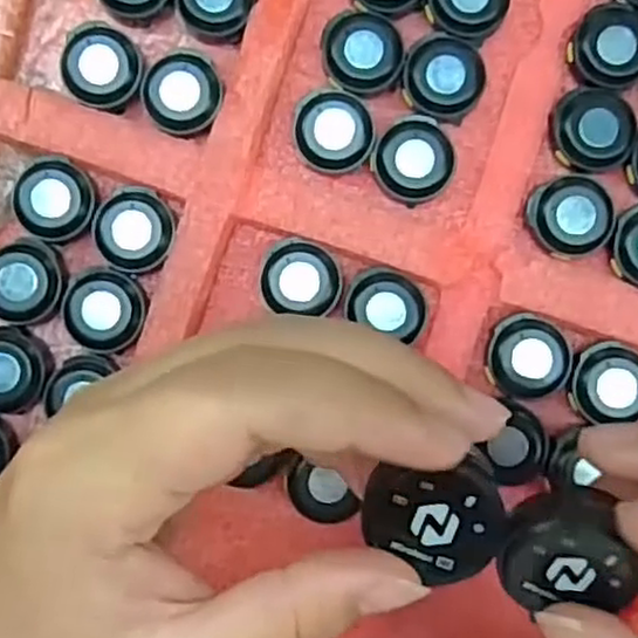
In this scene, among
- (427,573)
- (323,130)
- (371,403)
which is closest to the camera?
(371,403)

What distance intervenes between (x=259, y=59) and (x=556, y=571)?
0.672 ft

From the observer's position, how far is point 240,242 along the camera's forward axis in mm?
307

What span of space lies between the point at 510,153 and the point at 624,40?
2.20 inches

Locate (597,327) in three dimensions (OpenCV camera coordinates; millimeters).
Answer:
(99, 3, 293)

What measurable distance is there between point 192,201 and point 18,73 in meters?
0.083

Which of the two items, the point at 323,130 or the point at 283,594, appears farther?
the point at 323,130

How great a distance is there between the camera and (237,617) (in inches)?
6.52

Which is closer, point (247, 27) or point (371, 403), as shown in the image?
point (371, 403)

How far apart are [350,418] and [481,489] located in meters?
0.040

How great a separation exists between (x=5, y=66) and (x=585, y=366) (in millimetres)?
237

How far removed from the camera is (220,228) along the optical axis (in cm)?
29.7

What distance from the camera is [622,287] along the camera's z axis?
0.294 m

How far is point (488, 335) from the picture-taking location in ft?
0.985

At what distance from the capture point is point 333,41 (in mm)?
296

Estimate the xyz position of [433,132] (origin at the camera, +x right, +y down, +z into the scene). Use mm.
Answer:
(41, -67, 294)

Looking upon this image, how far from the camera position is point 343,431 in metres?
0.148

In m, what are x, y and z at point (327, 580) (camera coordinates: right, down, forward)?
(0.002, 0.052, 0.166)

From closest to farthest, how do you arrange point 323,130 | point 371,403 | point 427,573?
point 371,403
point 427,573
point 323,130

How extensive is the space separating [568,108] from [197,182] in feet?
0.446

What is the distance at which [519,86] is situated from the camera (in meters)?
0.302

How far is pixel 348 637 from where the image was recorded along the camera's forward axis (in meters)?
0.301
